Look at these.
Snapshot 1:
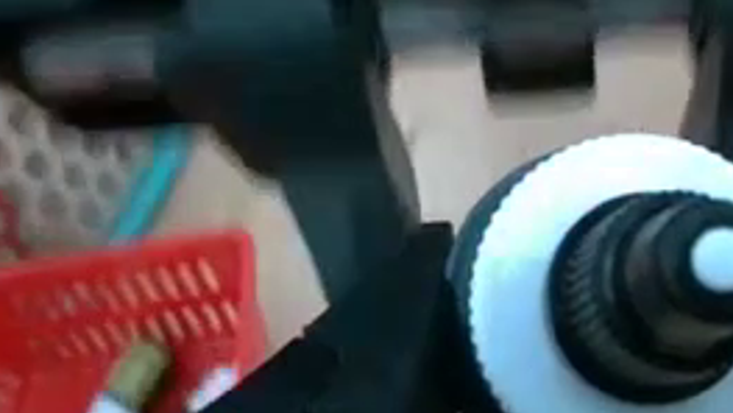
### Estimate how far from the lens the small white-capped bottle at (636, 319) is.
~64 millimetres.

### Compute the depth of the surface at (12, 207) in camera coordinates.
~333 millimetres.

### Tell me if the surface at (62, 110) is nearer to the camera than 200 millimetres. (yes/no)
Yes.

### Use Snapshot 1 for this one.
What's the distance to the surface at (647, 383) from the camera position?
~69 millimetres.

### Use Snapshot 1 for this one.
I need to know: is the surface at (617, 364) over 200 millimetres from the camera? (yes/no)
No.

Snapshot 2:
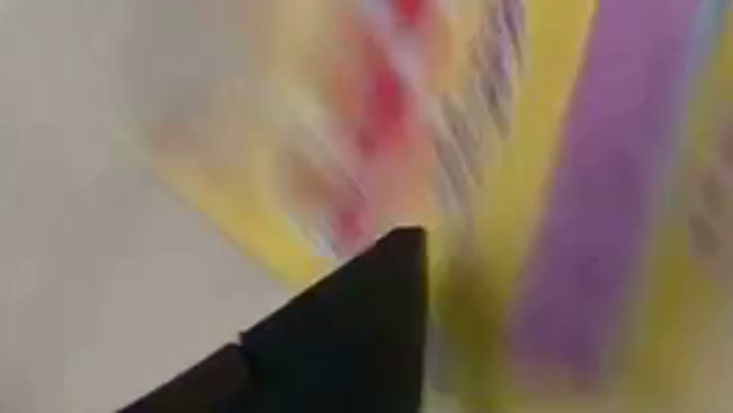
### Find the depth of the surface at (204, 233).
~226 millimetres.

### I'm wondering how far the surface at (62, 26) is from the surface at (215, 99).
~43 millimetres.

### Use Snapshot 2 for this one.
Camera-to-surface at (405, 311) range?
~92 millimetres.

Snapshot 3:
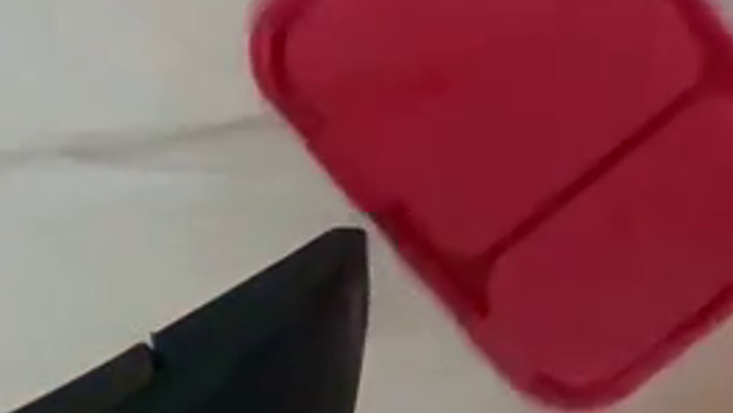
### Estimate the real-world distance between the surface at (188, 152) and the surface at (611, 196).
~106 millimetres.

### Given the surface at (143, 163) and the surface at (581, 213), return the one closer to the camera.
The surface at (581, 213).

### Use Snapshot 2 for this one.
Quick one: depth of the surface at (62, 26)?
~229 millimetres.

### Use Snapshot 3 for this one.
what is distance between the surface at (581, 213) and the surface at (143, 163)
~110 millimetres.

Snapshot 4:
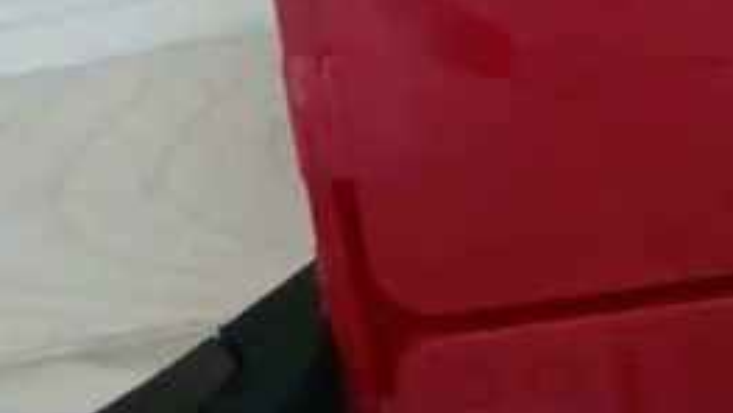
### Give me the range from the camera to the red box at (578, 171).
~69 millimetres.

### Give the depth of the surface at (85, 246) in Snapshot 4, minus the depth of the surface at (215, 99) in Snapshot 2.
-56 millimetres.

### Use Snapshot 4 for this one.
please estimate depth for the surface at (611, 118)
~68 millimetres.

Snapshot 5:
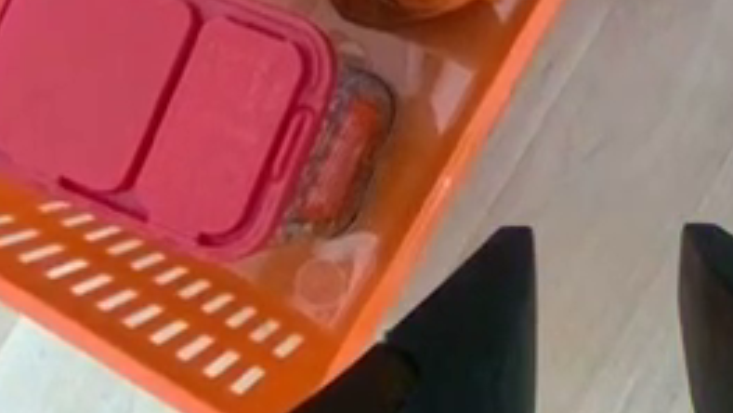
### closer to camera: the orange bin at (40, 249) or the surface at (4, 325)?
The orange bin at (40, 249).

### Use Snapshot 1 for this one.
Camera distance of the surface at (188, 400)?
~337 millimetres.

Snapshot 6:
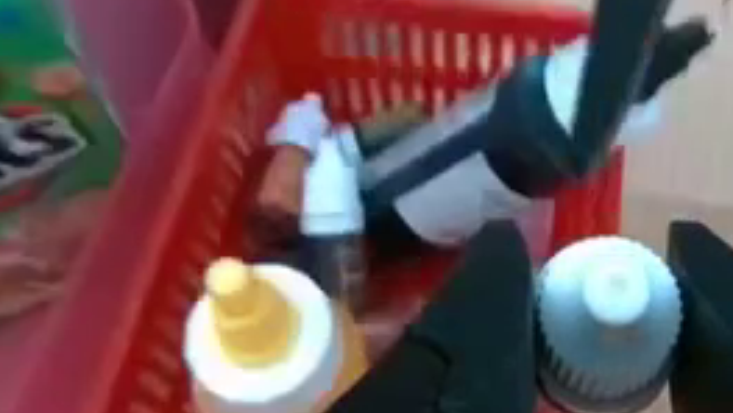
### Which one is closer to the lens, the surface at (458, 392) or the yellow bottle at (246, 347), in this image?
The surface at (458, 392).

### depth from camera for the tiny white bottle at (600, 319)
~84 millimetres.

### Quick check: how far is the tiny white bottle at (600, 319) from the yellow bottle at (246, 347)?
~95 millimetres.

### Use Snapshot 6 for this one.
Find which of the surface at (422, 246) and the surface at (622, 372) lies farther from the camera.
The surface at (422, 246).

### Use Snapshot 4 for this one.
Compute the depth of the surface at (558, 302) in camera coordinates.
~72 millimetres.

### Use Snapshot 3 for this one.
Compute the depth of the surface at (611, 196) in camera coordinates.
~100 millimetres.

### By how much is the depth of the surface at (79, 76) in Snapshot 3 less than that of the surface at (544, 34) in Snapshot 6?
73 millimetres.

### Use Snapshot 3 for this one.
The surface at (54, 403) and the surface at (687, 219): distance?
~67 millimetres.

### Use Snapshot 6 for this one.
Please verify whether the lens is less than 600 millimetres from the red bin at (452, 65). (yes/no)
Yes.

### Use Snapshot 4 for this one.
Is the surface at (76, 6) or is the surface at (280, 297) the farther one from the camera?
The surface at (76, 6).

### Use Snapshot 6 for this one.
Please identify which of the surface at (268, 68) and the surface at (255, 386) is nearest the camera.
The surface at (255, 386).

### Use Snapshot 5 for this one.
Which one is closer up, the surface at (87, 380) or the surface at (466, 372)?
The surface at (466, 372).

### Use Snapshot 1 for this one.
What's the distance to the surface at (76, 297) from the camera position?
~323 millimetres.

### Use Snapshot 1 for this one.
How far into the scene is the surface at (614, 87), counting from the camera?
~369 millimetres.

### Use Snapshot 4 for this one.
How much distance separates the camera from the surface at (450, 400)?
~75 millimetres.

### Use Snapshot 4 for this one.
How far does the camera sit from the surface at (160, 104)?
~156 millimetres.

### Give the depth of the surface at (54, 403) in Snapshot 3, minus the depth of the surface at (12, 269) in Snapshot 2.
-168 millimetres.

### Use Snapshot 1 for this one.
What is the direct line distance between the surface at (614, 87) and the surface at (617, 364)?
~318 millimetres.

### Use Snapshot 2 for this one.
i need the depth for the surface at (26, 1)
~231 millimetres.

